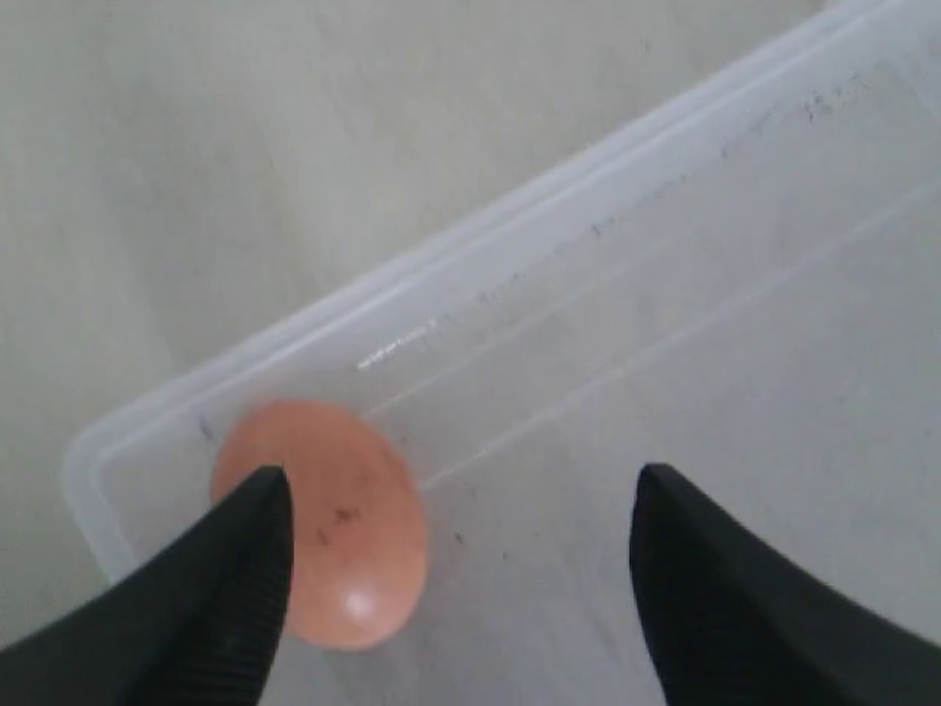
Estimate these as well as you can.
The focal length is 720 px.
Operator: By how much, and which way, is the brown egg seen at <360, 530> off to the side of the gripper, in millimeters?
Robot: 20 mm left
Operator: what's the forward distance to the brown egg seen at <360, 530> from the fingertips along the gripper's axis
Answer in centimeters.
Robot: about 1.8 cm
